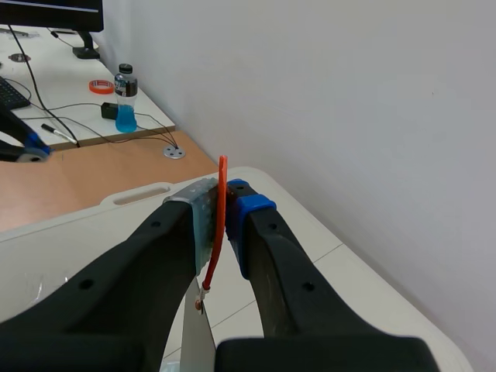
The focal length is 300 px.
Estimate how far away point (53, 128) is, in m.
0.950
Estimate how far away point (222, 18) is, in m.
0.832
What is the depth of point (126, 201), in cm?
53.8
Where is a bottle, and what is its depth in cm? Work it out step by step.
Position in the image: (126, 83)
Endpoints: (126, 63), (126, 132)
Size in the image = 132 - 63 = 69 px
True size ≈ 22.7 cm
Depth = focal length * true size / size in the image = 300 * 22.7 / 69 = 98.7 cm
